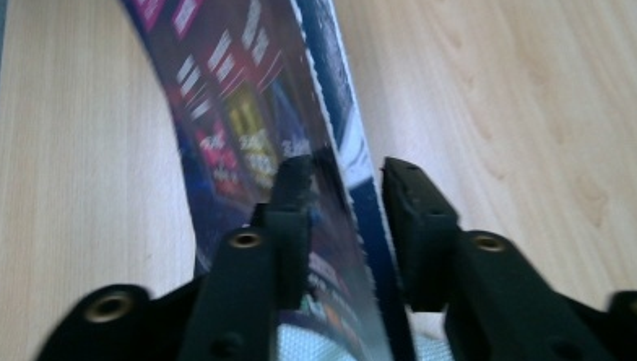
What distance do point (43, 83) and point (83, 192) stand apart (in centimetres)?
9.5

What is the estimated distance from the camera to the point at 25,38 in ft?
0.891

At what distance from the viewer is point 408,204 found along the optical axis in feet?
0.266

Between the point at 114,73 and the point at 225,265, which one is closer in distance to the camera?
the point at 225,265

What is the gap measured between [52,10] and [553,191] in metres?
0.417

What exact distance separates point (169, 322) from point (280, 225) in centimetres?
2.8

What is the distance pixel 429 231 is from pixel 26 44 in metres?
0.337

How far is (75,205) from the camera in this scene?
23.9 cm

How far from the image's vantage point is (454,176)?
26.3 cm

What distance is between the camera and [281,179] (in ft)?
0.301

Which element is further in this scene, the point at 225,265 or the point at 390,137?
the point at 390,137

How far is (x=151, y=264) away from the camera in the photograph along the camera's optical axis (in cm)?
23.1

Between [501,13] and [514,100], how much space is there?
86mm

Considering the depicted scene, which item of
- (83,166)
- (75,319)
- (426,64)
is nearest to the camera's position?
(75,319)

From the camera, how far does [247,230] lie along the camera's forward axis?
77 millimetres

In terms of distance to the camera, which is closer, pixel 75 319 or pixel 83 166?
pixel 75 319

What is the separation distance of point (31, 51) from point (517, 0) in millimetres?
408

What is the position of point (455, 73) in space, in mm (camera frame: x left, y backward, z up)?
(-113, -288, 87)

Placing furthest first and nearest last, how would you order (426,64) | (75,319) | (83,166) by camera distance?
(426,64)
(83,166)
(75,319)

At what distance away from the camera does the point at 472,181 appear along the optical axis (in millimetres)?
262

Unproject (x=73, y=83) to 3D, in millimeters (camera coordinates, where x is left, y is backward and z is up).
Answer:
(185, -264, 73)

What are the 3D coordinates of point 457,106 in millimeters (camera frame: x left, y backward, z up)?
(-110, -279, 59)

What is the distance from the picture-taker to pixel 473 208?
0.256 m
